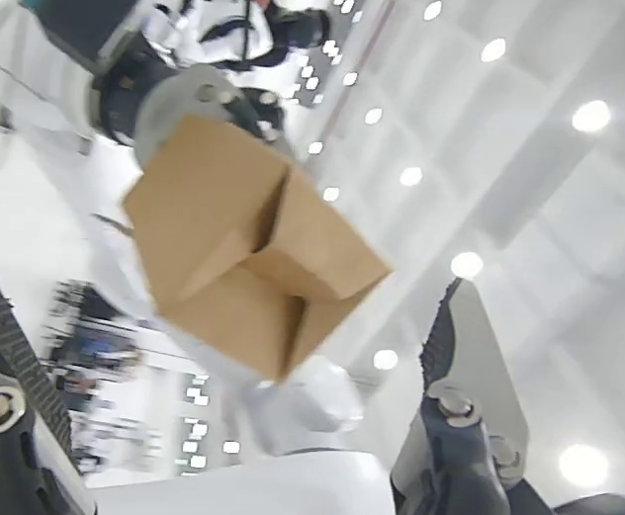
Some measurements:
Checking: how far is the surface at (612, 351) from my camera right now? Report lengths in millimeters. 4429
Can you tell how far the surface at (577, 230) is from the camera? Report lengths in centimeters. 498.6
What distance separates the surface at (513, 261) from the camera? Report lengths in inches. 217.5
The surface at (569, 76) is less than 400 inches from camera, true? yes
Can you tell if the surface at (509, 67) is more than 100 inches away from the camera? yes
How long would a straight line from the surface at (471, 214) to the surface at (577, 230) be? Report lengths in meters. 1.264
